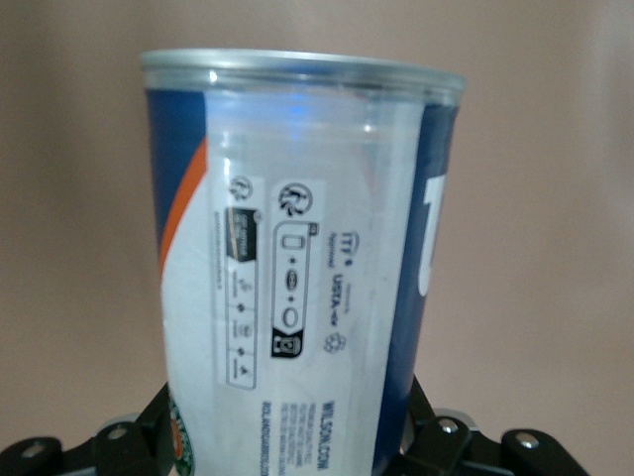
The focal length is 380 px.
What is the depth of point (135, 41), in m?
0.329
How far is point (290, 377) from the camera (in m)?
0.082
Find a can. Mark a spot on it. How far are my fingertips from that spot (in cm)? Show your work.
Where the fingertips would meet: pixel (294, 379), depth ~ 16.4 cm
Can: pixel (300, 163), depth ~ 7.1 cm
Ahead = object depth - fingertip depth = 7.1 - 16.4 = -9.3 cm
Right of the fingertips ~ 0.7 cm
Down from the fingertips ~ -7.4 cm
Distance = sqrt(ahead**2 + right**2 + down**2) = sqrt((-9.3)**2 + 0.7**2 + (-7.4)**2) = 11.9 cm
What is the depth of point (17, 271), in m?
0.339
